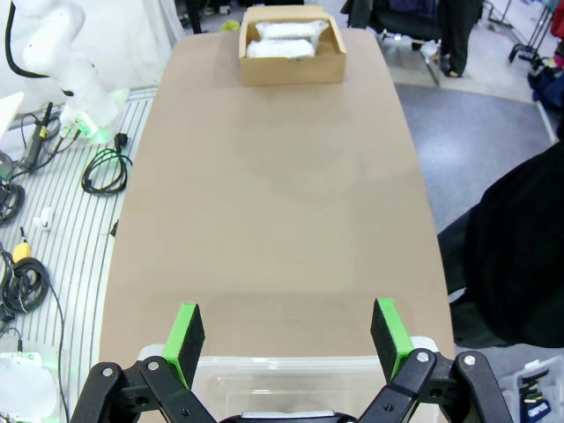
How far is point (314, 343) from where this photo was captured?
18.34 inches

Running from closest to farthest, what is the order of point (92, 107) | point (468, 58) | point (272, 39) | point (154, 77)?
point (272, 39), point (92, 107), point (154, 77), point (468, 58)

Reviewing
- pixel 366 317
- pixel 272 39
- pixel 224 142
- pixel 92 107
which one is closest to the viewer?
pixel 366 317

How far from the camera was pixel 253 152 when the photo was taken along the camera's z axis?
635mm

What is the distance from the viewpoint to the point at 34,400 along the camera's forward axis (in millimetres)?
450

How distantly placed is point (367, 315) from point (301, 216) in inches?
8.09

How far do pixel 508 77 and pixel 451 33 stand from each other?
88.4cm

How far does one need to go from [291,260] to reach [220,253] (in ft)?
0.394

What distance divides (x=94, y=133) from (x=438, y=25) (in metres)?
2.185

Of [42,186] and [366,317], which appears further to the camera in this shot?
[42,186]

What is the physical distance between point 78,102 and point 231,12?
2309 mm

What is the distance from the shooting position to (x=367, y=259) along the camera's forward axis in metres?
0.526

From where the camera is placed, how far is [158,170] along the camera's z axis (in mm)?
623

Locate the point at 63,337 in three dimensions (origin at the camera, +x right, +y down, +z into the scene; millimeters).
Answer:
(-510, 276, 590)

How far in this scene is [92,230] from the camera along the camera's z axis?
71.3cm

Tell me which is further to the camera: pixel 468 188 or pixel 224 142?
pixel 468 188

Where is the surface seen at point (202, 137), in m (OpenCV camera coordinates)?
(-0.170, -0.173, 0.659)

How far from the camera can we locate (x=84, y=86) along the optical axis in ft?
2.375

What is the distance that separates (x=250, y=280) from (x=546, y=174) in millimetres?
531

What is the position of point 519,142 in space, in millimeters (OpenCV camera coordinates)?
(1718, -550, 1833)

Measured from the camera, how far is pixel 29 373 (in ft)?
1.554

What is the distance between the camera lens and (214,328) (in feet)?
1.576

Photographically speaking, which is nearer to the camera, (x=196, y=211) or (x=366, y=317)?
(x=366, y=317)
